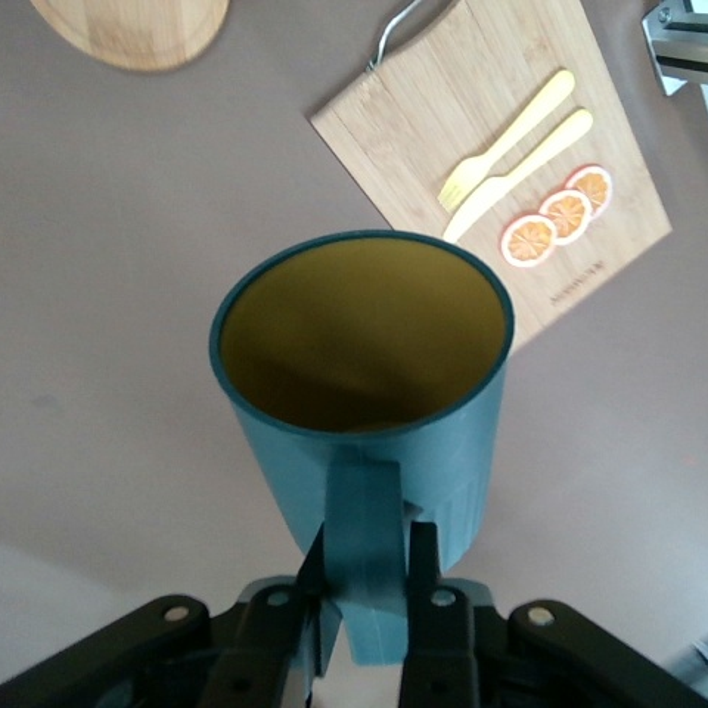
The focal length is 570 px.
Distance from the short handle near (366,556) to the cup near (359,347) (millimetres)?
roughly 99mm

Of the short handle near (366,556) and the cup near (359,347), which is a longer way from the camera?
the cup

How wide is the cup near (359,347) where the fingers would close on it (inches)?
roughly 3in

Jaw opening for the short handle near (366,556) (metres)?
roughly 0.02m

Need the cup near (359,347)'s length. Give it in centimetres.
roughly 12cm

